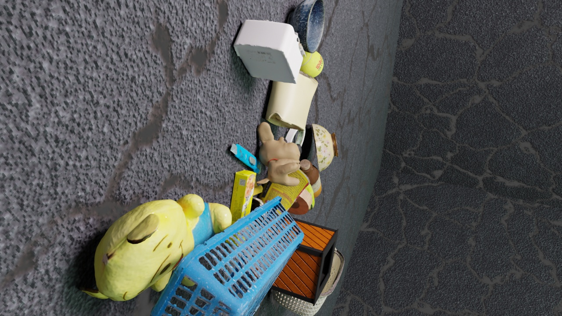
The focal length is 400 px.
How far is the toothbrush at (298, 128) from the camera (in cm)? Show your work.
Opposite edges: (287, 129), (311, 126)
True size across the view ≈ 6.4 cm
Size in pixels = √((311 − 287)² + (129 − 126)²) = 24 px
Distance from the camera = focal length × true size / size in pixels = 400 × 6.4 / 24 = 106.7 cm
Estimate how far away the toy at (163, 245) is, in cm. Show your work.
Opposite edges: (94, 297), (200, 197)
True size across the view ≈ 18.6 cm
Size in pixels = √((200 − 94)² + (297 − 197)²) = 146 px
Distance from the camera = focal length × true size / size in pixels = 400 × 18.6 / 146 = 51.0 cm
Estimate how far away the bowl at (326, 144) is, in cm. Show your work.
Opposite edges: (315, 123), (321, 171)
True size across the view ≈ 14.0 cm
Size in pixels = √((321 − 315)² + (171 − 123)²) = 48 px
Distance from the camera = focal length × true size / size in pixels = 400 × 14.0 / 48 = 116.7 cm
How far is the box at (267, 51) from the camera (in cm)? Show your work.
Opposite edges: (233, 48), (302, 48)
True size across the view ≈ 11.8 cm
Size in pixels = 302 − 233 = 69 px
Distance from the camera = focal length × true size / size in pixels = 400 × 11.8 / 69 = 68.4 cm
